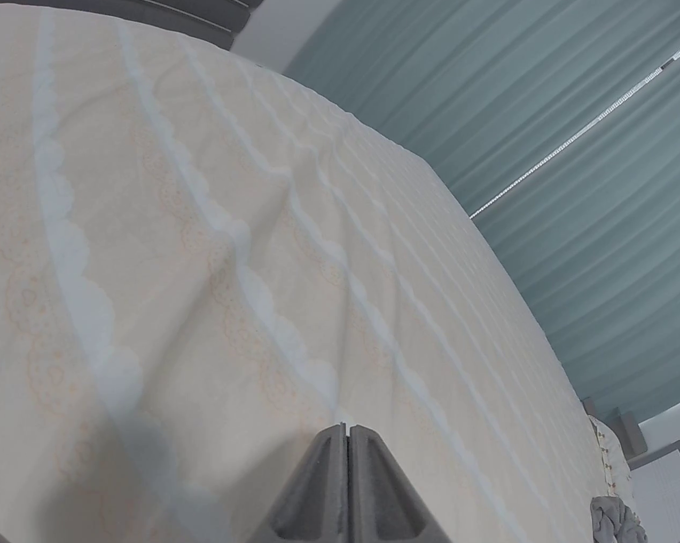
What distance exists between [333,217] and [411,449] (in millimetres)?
183

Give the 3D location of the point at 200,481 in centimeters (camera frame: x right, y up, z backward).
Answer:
(-4.7, -6.9, -7.1)

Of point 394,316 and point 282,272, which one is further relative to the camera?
point 394,316

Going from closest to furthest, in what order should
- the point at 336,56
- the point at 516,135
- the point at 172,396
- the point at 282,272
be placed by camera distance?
the point at 172,396, the point at 282,272, the point at 516,135, the point at 336,56

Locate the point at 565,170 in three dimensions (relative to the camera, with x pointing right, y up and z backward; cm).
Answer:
(111.4, 51.9, -109.5)

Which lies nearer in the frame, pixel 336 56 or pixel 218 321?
pixel 218 321

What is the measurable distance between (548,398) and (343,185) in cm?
61.4

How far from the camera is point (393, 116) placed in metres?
1.506

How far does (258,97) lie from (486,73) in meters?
1.513

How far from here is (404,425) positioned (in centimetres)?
15.1

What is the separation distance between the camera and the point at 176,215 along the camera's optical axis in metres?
0.123

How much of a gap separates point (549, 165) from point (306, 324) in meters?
1.562

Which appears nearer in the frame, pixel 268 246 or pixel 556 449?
pixel 268 246

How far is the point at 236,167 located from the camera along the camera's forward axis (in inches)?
7.04

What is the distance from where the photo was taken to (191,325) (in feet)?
0.327

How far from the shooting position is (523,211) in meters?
1.254

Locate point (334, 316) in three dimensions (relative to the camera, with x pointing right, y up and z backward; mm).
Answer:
(-3, -27, -162)

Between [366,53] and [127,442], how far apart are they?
6.649 ft

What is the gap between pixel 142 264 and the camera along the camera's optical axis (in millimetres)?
98

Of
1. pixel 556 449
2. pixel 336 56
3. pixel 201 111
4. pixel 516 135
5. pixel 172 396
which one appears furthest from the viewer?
pixel 336 56

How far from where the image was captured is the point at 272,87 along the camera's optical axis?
0.339 meters

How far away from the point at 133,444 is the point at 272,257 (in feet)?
0.367

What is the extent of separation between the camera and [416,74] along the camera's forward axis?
137.5 centimetres
